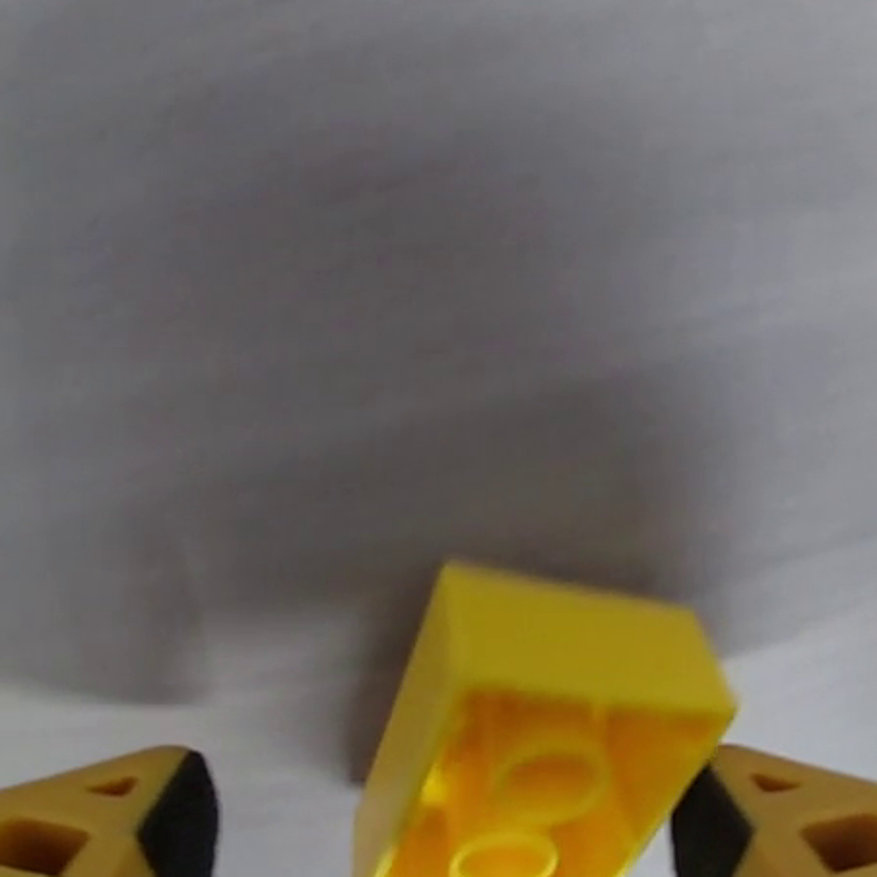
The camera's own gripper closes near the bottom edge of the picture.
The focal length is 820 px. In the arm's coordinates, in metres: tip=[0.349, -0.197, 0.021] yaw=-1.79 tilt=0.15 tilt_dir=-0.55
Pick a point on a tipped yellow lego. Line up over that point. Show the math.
Tipped yellow lego: pixel (546, 757)
Spot straight below the gripper: (436, 809)
Offset right in the image ≈ 0.011 m
Offset up in the image ≈ 0.014 m
Image right, in the arm's axes = (cos(yaw), sin(yaw)) = (cos(-1.79), sin(-1.79)) = (-0.217, -0.976)
Image up, in the arm's axes = (-sin(yaw), cos(yaw)) = (0.976, -0.217)
Move = offset right × image right + offset up × image up = 0.011 × (-0.217, -0.976) + 0.014 × (0.976, -0.217) = (0.011, -0.014) m
Target = tip + move = (0.349, -0.197) + (0.011, -0.014) = (0.360, -0.211) m
Distance to move = √(0.011² + (-0.014)²) = 0.018 m
Lined up before moving (within 0.02 m)? 0.018 < 0.02, so yes
